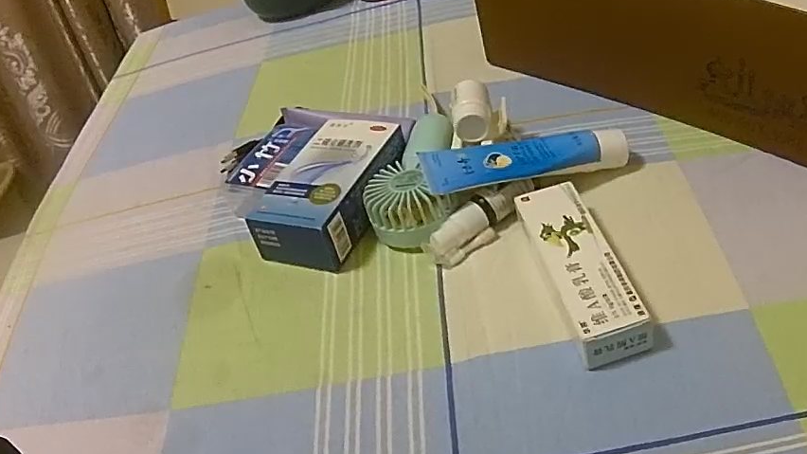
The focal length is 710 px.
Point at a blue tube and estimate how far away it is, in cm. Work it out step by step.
Location: (450, 171)
Endpoints: (424, 174), (627, 146)
Size in the image = sqrt((627 - 424)^2 + (174 - 146)^2) = 205 px
Actual size ≈ 13.8 cm
Depth = focal length * actual size / size in the image = 710 * 13.8 / 205 = 47.8 cm
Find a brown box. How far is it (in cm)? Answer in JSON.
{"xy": [771, 25], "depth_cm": 39.8}
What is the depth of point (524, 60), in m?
0.575
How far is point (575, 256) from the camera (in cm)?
39.7
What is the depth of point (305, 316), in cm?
43.5
